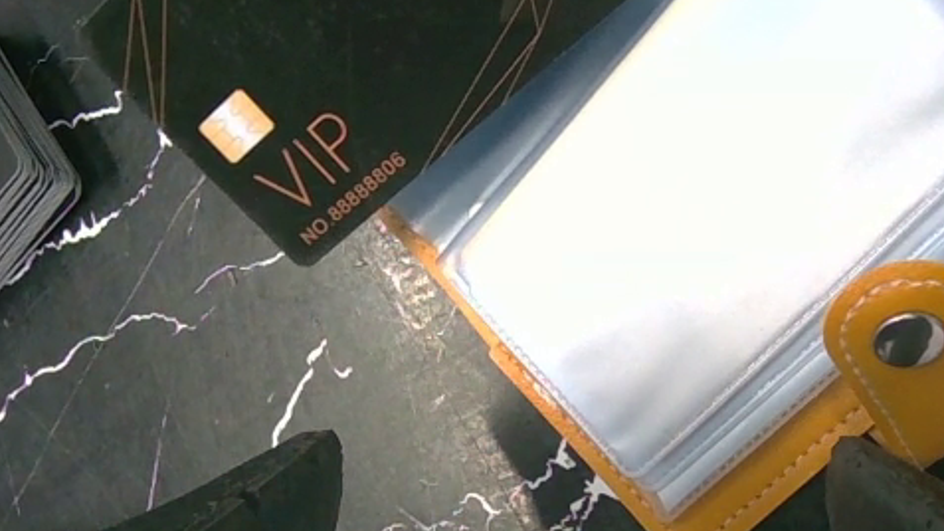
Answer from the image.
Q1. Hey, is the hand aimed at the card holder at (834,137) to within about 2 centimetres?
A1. no

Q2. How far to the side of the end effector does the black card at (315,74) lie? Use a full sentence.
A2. The lateral shift required before the jaws line up with the black card at (315,74) is 4.4 centimetres left.

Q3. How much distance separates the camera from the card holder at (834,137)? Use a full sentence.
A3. The estimated depth of the card holder at (834,137) from the camera is 13.8 centimetres.

